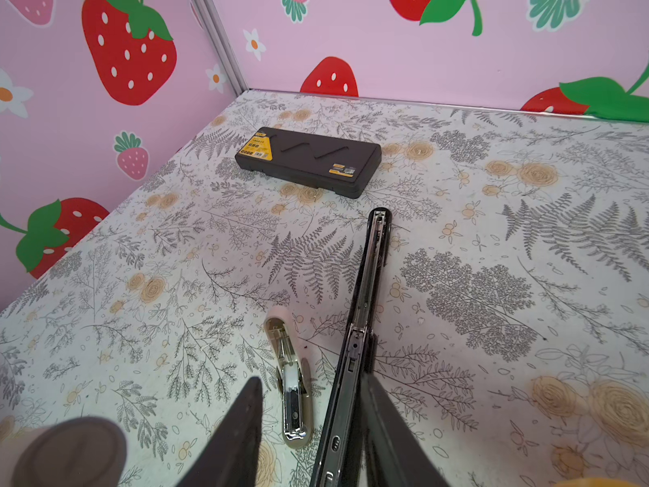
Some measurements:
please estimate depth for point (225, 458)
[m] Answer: Depth: 0.061 m.
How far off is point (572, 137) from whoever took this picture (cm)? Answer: Roughly 36.6 cm from the viewpoint.
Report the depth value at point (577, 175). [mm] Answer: Looks like 333 mm.
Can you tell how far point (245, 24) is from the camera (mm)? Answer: The camera is 590 mm from point (245, 24).
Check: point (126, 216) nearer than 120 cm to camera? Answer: Yes
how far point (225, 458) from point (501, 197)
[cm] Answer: Best guess: 37.7 cm.
